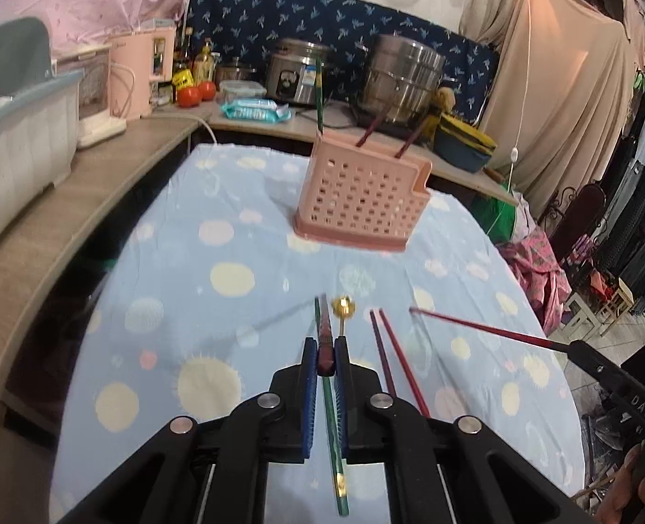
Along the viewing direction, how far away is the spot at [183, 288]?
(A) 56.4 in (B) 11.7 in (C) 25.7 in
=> (B)
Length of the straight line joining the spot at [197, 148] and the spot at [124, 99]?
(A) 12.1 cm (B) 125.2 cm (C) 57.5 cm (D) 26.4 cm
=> (D)
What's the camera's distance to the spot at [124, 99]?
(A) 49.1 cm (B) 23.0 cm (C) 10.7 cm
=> (A)
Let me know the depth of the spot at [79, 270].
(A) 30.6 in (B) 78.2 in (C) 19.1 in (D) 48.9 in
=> (C)
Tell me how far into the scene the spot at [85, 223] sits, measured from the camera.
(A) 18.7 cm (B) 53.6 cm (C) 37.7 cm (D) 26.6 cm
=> (D)
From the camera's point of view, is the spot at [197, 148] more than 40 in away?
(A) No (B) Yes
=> (A)
